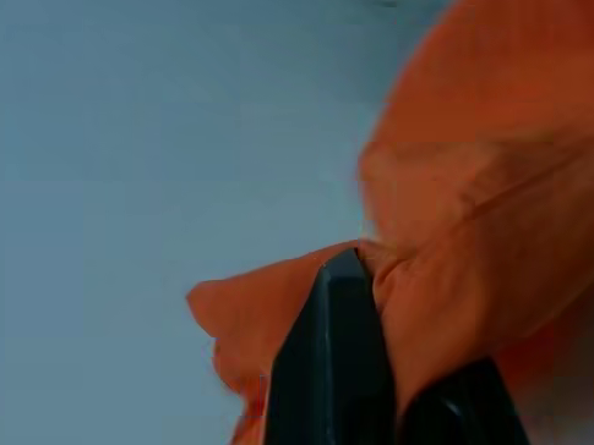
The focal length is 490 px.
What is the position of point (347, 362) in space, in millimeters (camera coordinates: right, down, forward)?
(6, 18, 60)

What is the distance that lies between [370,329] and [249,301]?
5.0 centimetres

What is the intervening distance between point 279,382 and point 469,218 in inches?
1.41

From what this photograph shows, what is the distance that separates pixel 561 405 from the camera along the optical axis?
0.177 metres

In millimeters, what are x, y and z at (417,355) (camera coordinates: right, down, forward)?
(15, 17, 61)

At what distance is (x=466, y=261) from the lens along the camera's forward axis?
66 millimetres

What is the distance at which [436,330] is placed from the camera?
0.062 metres

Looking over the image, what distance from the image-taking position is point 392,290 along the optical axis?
2.65 inches

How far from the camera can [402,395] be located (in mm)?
60

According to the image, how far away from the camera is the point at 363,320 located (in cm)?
6.4

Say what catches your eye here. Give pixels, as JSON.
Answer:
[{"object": "fabric", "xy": [502, 191]}]

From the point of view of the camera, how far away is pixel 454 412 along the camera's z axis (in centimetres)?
6.0

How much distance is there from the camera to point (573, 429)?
177 millimetres
